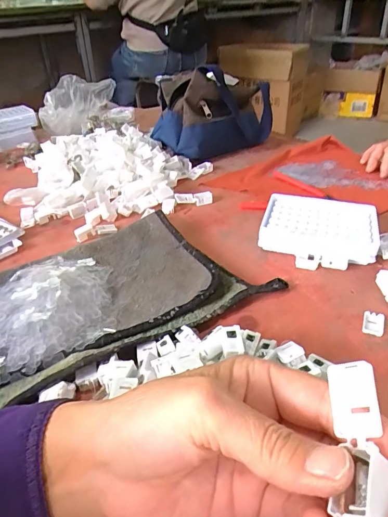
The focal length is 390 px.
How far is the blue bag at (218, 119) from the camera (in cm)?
74.3
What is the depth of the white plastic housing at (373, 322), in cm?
36.5
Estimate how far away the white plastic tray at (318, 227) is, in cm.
48.2
